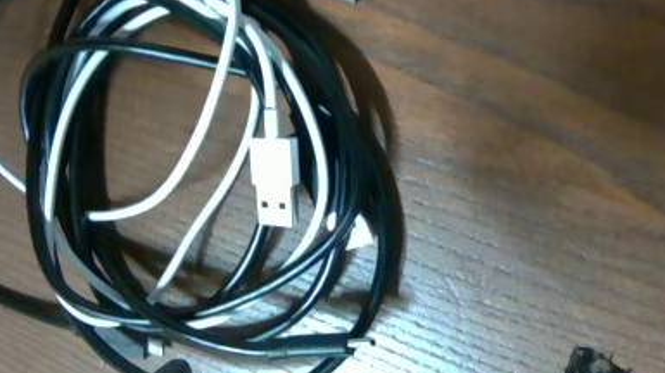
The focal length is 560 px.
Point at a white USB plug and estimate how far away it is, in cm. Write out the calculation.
Position in the image: (275, 161)
Edge pixels: (273, 139), (273, 225)
Apparent size = 225 - 139 = 86 px
True size ≈ 2.6 cm
Distance = focal length × true size / apparent size = 560 × 2.6 / 86 = 16.9 cm
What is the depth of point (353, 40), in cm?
17.0
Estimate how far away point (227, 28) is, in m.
0.155
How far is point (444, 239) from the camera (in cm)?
16.8
